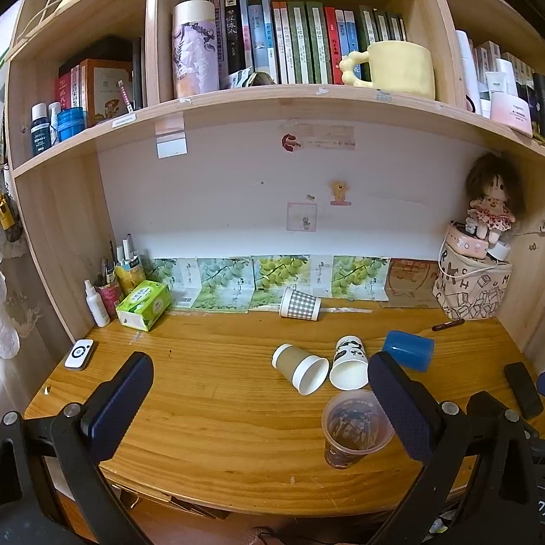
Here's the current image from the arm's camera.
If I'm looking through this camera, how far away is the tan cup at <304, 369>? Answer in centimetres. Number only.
37.9
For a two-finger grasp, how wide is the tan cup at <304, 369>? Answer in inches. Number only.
2.3
